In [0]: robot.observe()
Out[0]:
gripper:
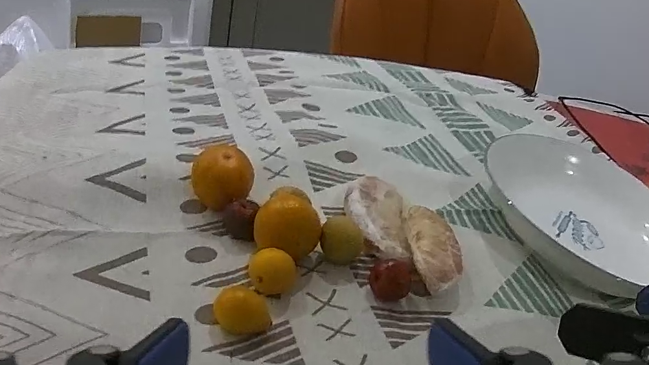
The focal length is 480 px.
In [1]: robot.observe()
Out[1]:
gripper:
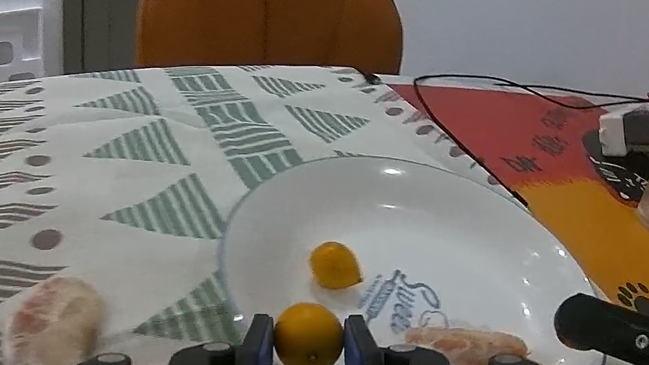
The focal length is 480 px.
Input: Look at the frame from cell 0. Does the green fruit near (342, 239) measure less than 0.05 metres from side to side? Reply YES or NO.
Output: YES.
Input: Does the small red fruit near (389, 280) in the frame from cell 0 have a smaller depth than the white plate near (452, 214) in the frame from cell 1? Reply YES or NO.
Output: YES.
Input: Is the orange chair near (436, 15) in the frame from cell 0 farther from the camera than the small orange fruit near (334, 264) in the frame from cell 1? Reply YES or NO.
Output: YES.
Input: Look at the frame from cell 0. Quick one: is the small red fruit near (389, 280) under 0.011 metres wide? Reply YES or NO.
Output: NO.
